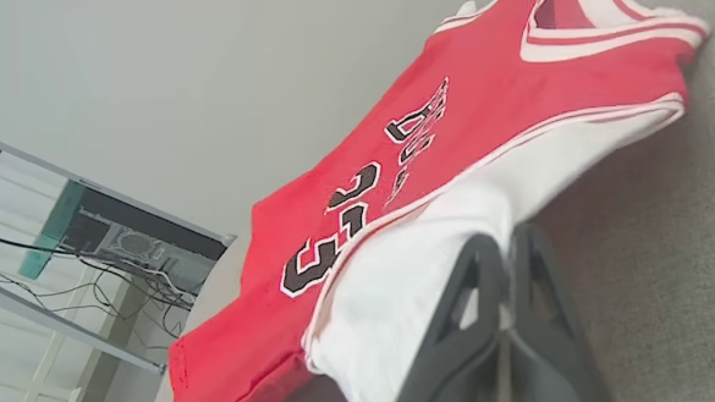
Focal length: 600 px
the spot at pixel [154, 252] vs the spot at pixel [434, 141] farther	the spot at pixel [154, 252]
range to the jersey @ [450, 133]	12.1in
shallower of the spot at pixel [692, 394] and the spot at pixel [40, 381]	the spot at pixel [692, 394]
